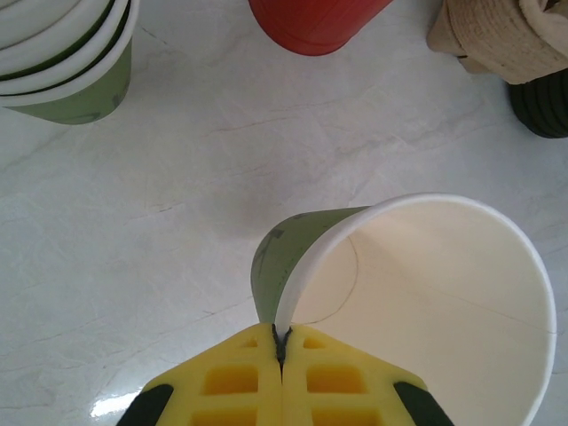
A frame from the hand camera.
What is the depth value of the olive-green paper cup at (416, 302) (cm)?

15 cm.

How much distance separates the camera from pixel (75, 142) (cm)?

Pixel (75, 142) sits about 21 cm away.

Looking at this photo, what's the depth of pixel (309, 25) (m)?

That's 0.22 m.

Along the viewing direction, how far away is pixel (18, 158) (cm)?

Roughly 21 cm from the viewpoint.

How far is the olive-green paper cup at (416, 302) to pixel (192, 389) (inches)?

Around 5 in.

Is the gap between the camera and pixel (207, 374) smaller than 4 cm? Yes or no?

No.

